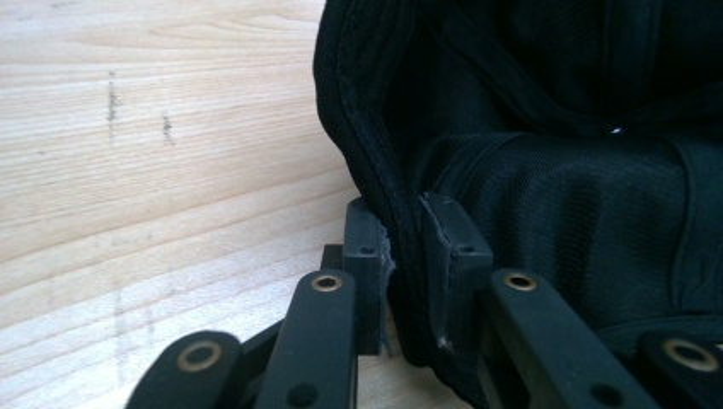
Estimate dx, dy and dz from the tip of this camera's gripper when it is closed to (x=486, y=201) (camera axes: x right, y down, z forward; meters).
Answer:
(0.030, -0.008, 0.004)

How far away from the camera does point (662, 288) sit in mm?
106

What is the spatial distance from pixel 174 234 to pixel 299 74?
9.4cm

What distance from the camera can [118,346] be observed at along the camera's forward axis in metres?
0.111

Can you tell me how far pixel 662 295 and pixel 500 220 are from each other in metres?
0.050

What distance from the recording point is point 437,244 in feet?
0.278

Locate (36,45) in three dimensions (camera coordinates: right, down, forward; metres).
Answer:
(-0.149, -0.073, 0.169)

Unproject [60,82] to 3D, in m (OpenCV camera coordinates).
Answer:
(-0.131, -0.053, 0.160)

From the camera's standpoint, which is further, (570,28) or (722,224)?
(570,28)

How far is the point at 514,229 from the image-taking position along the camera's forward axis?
109 millimetres

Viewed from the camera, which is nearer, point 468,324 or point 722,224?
point 468,324

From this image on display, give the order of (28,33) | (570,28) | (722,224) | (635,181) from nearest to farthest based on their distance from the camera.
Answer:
(722,224), (635,181), (570,28), (28,33)

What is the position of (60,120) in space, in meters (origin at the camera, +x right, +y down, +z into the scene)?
(-0.123, -0.035, 0.150)

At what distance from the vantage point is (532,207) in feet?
0.381

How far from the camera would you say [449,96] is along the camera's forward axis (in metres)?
0.160

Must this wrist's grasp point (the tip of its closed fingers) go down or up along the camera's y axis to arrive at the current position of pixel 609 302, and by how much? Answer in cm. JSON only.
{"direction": "down", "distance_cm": 2.0}

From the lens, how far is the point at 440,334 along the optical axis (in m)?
0.083

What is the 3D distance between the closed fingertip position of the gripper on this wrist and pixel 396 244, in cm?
2.1

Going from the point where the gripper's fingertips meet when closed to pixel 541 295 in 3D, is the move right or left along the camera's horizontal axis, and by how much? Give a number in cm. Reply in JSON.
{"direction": "right", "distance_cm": 2.3}

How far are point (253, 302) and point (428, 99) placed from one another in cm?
10.8

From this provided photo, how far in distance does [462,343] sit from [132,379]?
0.314ft

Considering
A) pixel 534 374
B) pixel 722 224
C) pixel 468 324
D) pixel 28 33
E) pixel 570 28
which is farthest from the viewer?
pixel 28 33

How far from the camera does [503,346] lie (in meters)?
0.067

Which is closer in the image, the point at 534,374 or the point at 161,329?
the point at 534,374

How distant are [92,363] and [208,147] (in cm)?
8.4

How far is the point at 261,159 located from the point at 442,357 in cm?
10.2

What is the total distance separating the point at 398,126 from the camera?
15.5cm
